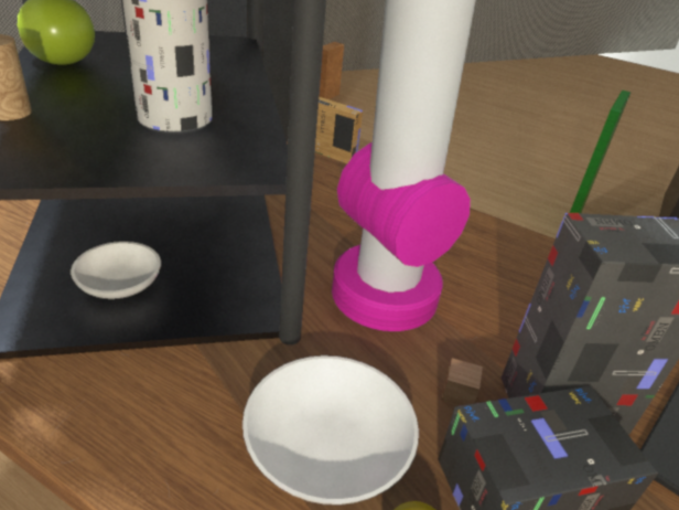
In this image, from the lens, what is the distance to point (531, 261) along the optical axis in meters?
0.694

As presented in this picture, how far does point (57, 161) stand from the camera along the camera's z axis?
0.438 m

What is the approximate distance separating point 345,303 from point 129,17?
318 millimetres

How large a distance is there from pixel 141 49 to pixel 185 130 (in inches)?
2.93

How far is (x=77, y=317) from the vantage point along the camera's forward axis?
1.728ft

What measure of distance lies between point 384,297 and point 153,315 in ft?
0.737

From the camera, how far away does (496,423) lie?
1.317ft

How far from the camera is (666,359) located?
433 millimetres

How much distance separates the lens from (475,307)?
0.611 meters

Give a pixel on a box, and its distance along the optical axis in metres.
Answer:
(606,312), 0.399 metres

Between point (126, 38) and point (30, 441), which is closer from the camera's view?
point (30, 441)

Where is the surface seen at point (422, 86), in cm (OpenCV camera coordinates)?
(6.5, -13.1, 43.6)

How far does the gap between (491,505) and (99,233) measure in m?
0.497

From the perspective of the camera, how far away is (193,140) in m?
0.491

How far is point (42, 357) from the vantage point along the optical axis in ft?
1.631

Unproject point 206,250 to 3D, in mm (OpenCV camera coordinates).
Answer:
(-150, -6, 631)

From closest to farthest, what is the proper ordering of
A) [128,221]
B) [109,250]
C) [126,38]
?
[109,250], [128,221], [126,38]

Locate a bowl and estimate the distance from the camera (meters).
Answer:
(116, 269), 0.582 meters
